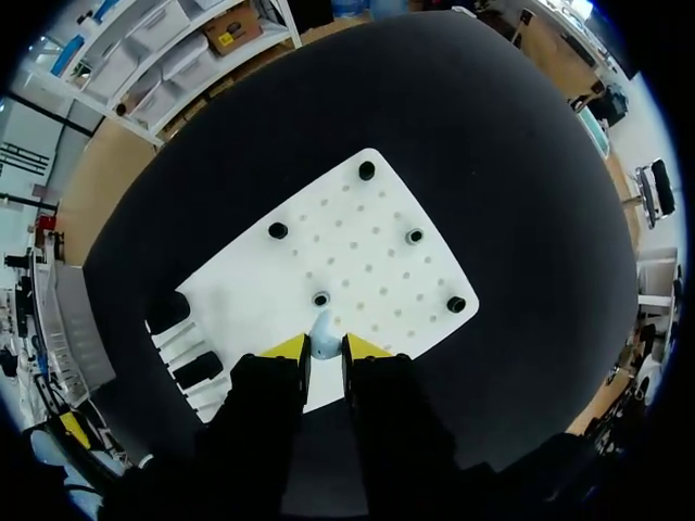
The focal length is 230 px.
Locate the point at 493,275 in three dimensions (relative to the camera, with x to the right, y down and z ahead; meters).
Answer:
(0.133, 0.018, 0.157)

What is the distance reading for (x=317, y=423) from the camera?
0.17 metres

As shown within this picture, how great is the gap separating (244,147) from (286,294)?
14.4cm

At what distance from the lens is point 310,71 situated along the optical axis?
0.627ft

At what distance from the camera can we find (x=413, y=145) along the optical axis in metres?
0.17

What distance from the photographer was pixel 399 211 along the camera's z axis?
0.538 feet

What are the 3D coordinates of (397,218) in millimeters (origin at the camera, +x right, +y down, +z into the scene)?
(47, -25, 164)

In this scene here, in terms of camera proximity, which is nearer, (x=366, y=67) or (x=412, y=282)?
(x=412, y=282)

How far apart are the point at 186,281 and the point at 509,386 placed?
0.33 meters

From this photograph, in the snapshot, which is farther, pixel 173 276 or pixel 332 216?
pixel 173 276

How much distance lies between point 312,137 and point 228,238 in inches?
4.56

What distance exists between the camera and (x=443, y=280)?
0.16m

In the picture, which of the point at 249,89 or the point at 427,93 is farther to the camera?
the point at 249,89

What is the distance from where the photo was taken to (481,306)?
0.515 feet

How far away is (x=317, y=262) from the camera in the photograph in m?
0.17

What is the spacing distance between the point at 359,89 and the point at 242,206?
0.16 metres

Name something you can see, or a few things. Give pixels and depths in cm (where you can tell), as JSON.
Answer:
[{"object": "white board", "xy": [375, 255], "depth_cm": 16.4}, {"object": "small pale earbud", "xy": [323, 329]}]

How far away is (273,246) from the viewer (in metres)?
0.17
